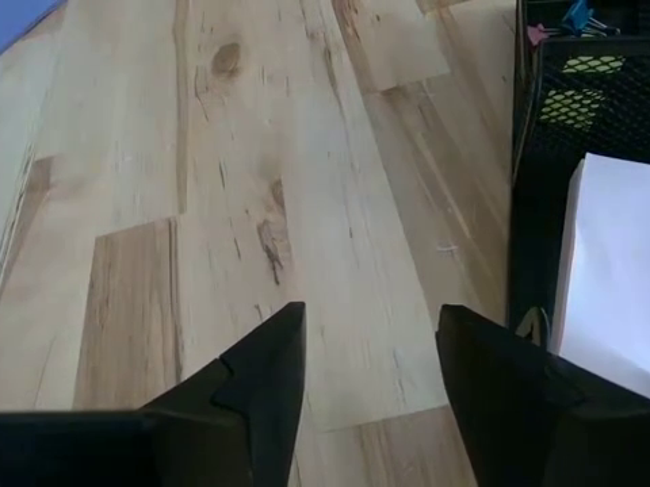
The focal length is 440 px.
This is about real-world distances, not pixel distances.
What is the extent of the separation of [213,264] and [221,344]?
0.034m

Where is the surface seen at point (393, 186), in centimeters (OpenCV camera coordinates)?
(2.8, -2.3, 18.0)

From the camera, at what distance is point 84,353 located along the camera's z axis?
17.0 centimetres

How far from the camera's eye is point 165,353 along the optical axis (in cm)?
16.3

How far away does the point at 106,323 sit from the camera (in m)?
0.175

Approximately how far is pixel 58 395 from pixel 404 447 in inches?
4.95

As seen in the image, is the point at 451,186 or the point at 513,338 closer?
the point at 513,338

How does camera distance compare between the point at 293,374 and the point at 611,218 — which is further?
the point at 611,218

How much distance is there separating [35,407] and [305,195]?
12.9cm

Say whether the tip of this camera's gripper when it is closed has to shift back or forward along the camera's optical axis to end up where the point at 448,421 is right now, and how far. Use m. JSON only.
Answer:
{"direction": "forward", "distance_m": 0.023}

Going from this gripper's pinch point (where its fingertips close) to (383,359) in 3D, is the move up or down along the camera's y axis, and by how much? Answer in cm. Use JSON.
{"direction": "down", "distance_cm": 1.9}

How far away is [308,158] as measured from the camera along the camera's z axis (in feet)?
0.648

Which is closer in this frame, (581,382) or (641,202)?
(581,382)

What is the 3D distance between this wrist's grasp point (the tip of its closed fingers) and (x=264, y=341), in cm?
3.5

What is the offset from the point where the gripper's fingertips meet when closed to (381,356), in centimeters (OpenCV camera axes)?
(0.5, 1.8, 3.7)

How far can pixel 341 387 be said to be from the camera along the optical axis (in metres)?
0.143

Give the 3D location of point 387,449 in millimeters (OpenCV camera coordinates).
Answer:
(19, 61, 131)

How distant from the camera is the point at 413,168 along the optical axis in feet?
0.600

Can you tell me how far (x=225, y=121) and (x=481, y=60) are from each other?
0.127m

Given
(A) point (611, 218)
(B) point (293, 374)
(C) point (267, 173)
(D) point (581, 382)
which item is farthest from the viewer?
(C) point (267, 173)

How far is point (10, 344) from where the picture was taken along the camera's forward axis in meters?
0.180

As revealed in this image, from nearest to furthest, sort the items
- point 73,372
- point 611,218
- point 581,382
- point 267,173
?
point 581,382 → point 611,218 → point 73,372 → point 267,173

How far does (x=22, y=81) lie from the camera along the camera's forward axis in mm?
282

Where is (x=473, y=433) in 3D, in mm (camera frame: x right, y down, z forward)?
(29, 37, 85)

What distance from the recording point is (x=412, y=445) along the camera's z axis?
130mm

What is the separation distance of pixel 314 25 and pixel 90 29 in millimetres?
161

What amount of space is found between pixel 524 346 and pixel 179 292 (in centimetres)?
13.4
